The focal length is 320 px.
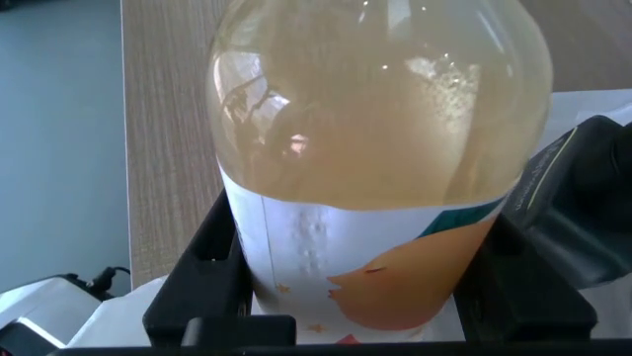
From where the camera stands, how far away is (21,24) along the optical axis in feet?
3.302

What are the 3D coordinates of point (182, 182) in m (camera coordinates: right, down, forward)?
(-0.074, 0.004, 0.178)

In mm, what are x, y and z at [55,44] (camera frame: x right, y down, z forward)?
(-793, -396, 976)

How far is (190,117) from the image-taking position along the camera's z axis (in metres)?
0.197

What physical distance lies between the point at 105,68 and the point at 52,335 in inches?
28.66

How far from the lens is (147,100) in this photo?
200 millimetres

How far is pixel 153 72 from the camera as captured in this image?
0.687 feet

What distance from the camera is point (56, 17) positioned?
1026mm

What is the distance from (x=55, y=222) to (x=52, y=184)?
0.103 metres

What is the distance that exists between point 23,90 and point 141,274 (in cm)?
108.9

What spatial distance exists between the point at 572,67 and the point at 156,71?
0.977 ft

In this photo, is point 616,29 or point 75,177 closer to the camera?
point 616,29

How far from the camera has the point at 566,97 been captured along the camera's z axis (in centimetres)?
20.9

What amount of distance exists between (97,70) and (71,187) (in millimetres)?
372

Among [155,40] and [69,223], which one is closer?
[155,40]

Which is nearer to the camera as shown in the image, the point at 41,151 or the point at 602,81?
the point at 602,81

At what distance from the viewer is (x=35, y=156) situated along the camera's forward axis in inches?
32.27

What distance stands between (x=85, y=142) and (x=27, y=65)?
13.81 inches

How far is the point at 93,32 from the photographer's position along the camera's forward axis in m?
1.004

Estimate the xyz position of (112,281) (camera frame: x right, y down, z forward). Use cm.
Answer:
(-43.5, 22.8, 68.3)

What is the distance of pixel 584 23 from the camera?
0.257 m
